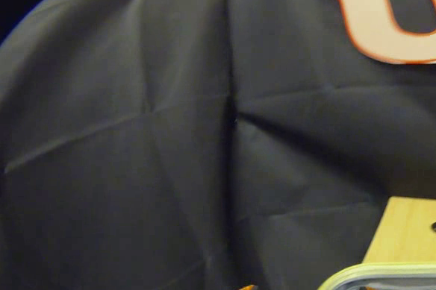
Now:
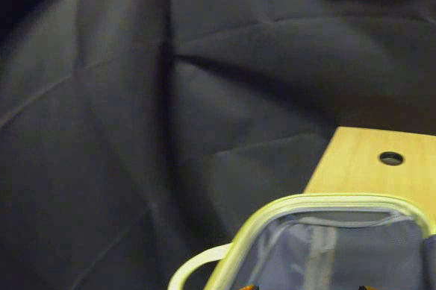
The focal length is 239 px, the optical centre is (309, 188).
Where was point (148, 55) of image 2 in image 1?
[214, 110]
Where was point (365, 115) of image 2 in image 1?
[416, 185]
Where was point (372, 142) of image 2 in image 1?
[424, 212]
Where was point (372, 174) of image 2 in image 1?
[426, 243]
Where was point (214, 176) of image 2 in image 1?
[266, 237]
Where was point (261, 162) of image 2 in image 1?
[315, 227]
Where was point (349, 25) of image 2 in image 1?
[404, 97]
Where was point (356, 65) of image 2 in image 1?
[411, 136]
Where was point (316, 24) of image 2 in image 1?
[375, 96]
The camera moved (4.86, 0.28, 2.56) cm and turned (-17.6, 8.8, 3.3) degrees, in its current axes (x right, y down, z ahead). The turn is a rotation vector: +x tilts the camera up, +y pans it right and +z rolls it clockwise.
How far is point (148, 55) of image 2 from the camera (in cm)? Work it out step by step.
In image 1: (214, 110)
Lens distortion: too large to triangulate
Depth by eye ≈ 39.3 cm
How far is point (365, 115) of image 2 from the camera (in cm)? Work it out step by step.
In image 1: (416, 185)
Lens distortion: too large to triangulate
Depth by eye ≈ 58.1 cm
